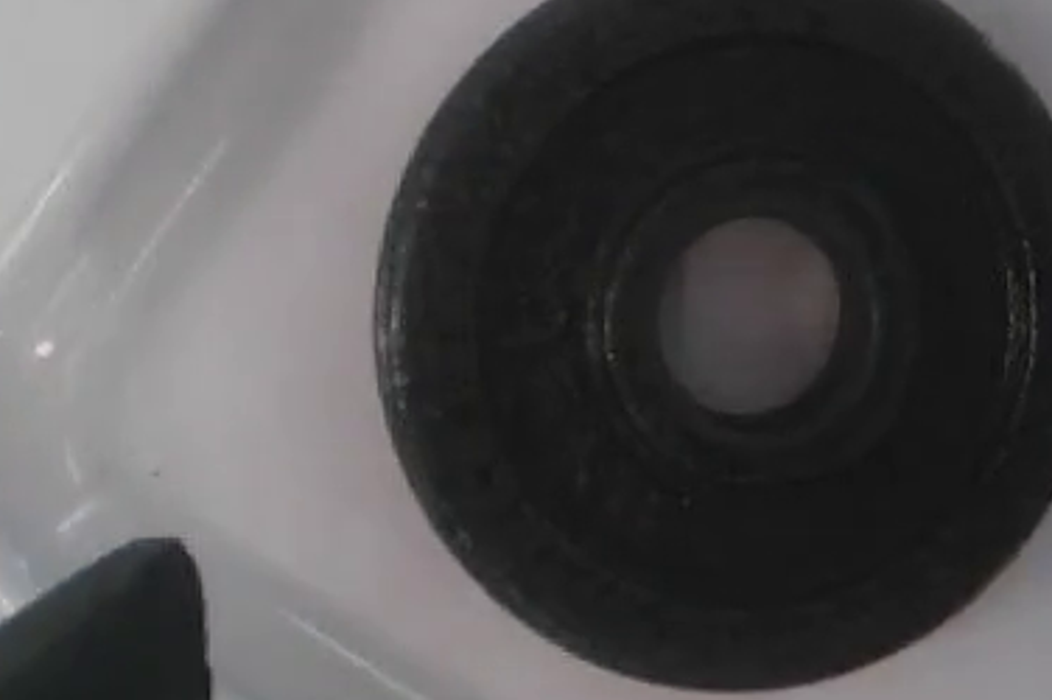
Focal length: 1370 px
> How much is the width of the black plate?
a) 18cm
b) 5cm
c) 9cm
d) 2cm
c) 9cm
> Work out how far the white tray is from the camera's viewpoint.
a) 17cm
b) 27cm
a) 17cm
> If I'm looking through this camera, how far away is the black plate?
a) 35cm
b) 18cm
b) 18cm
